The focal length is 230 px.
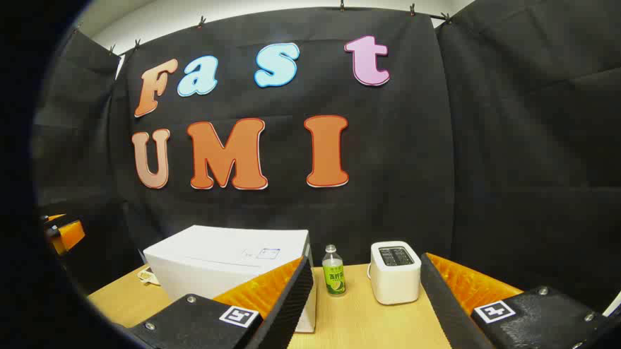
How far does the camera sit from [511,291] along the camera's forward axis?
65 mm

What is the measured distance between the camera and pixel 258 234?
2.292 feet

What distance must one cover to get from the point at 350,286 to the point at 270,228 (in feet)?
1.42

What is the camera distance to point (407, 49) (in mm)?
871

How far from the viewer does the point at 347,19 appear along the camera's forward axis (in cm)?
86.9

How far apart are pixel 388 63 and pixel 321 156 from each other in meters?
0.58

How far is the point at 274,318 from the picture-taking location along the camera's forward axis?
0.09m

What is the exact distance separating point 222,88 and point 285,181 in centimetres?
55.7

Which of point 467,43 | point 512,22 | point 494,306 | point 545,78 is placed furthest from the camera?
point 467,43

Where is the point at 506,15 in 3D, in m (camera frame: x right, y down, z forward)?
(0.759, -0.759, 0.432)

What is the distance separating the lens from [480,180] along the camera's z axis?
769 millimetres

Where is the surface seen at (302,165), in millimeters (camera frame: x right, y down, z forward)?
(-35, -40, 928)

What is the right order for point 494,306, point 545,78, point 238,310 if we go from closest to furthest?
point 494,306
point 238,310
point 545,78

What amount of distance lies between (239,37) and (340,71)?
0.56 m

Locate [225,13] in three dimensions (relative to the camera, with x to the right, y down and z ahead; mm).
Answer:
(-562, -979, 905)

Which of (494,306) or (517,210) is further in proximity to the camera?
(517,210)

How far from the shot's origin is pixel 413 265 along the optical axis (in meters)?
0.54

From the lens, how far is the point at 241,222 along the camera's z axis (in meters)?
0.96

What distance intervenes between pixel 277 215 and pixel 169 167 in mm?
591

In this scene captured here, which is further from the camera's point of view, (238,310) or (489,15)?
(489,15)

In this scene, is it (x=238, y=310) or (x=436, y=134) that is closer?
(x=238, y=310)

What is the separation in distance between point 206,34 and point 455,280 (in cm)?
138.6

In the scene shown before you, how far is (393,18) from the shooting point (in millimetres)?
856
